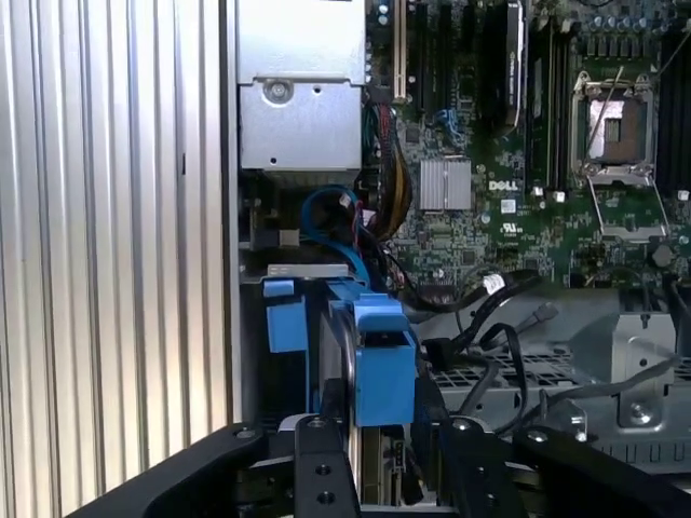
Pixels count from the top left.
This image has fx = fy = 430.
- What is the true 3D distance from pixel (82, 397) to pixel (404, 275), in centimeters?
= 31.3
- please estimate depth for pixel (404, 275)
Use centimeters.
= 37.3
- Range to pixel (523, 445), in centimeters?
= 10.8
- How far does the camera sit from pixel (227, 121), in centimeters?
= 21.3
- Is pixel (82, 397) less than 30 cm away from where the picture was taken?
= No
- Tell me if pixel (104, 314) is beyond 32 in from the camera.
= No
